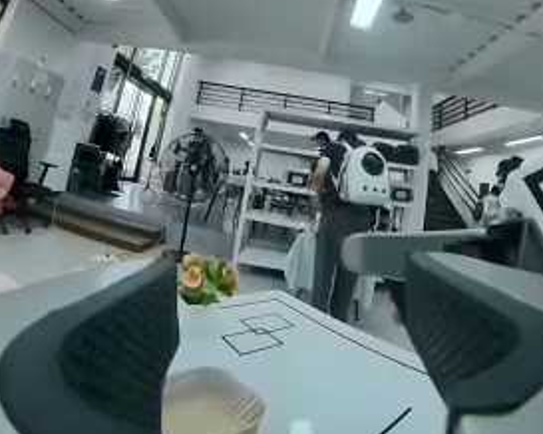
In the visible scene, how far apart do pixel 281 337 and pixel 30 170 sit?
4.079m

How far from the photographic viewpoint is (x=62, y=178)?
3845mm

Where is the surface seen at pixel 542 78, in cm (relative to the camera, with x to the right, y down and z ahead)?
(357.0, -155.5, 274.3)

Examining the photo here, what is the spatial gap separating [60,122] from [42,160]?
1.923 feet

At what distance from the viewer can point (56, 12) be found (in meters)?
2.989

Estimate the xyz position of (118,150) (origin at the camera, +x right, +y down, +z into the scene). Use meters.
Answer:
(-2.354, -0.906, 4.308)

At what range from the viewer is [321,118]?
3.301 m

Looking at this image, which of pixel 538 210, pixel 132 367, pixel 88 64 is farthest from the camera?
pixel 88 64

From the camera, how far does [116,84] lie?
4.111 m

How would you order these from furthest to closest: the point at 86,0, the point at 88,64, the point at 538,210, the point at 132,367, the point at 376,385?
the point at 88,64 > the point at 86,0 > the point at 376,385 > the point at 538,210 > the point at 132,367

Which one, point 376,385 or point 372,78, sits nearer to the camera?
point 376,385

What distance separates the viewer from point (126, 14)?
319.3 centimetres

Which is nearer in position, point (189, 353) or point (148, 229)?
point (189, 353)

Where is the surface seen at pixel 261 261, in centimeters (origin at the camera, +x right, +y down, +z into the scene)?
(-10.7, 47.8, 330.6)

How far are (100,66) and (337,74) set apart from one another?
12.022 ft

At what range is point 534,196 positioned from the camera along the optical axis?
5.74 inches

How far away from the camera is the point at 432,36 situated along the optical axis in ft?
8.382

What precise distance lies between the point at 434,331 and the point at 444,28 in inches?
135.42

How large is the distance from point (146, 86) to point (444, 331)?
482.9 centimetres

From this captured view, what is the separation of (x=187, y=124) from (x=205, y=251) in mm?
1777

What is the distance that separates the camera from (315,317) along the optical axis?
70.4 centimetres

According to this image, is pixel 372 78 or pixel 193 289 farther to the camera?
pixel 372 78

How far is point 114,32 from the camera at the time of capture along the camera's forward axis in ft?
11.340
